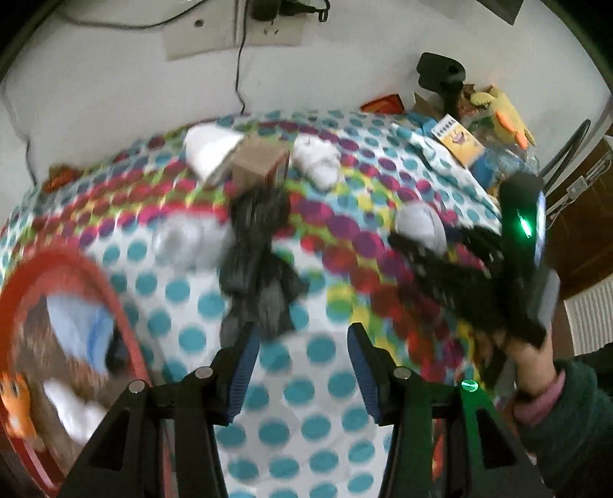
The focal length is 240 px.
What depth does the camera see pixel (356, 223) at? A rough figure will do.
Around 23 cm
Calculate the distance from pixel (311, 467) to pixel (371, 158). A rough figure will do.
Around 35 cm
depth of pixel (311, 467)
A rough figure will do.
Around 14 cm
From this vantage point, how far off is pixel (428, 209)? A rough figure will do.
Around 20 cm
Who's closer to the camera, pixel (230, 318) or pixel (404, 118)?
Pixel (230, 318)
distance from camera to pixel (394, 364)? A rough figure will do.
Around 8 cm
